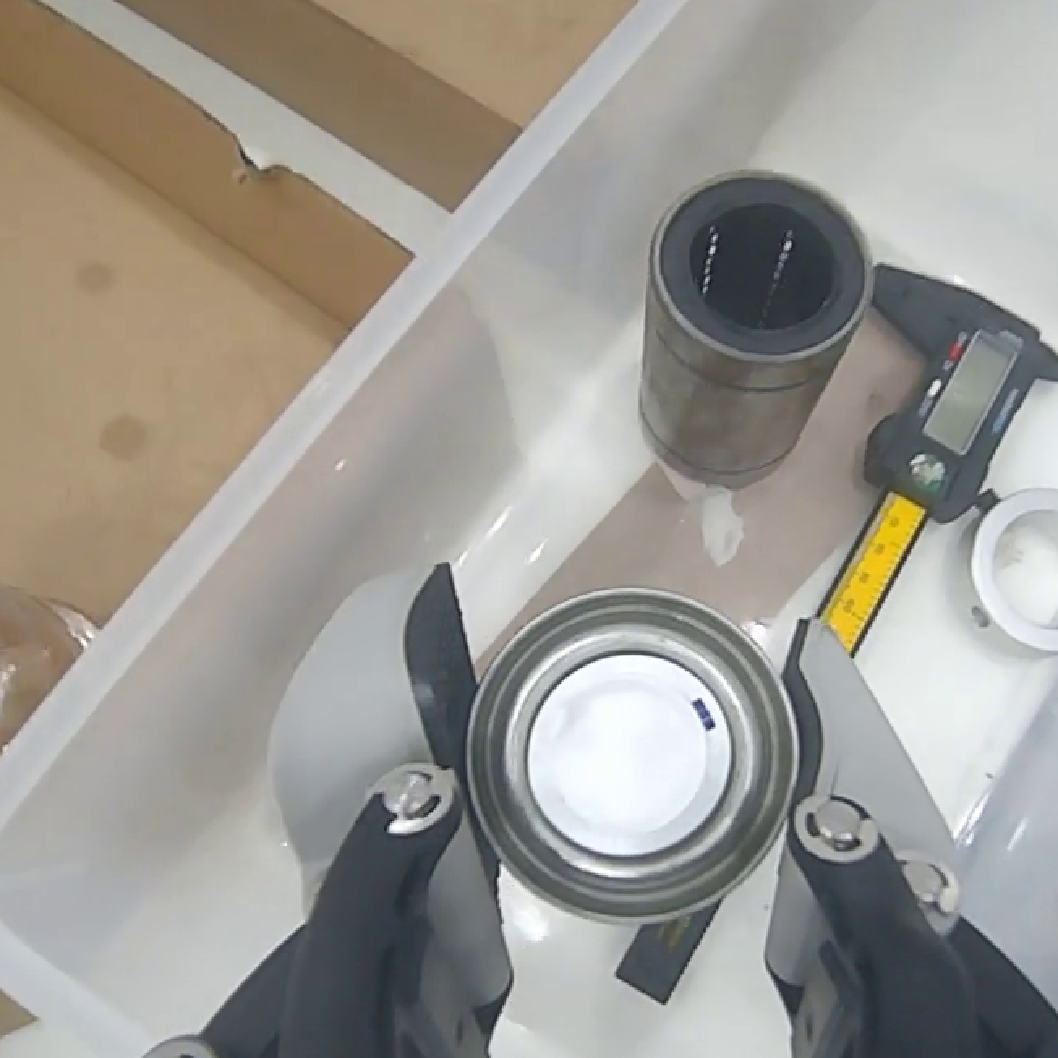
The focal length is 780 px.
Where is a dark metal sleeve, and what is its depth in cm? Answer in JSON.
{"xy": [755, 337], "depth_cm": 17.1}
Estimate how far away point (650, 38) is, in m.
0.16
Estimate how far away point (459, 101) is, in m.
0.19
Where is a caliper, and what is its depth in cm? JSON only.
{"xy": [959, 410], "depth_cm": 23.1}
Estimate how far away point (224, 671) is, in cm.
14.7
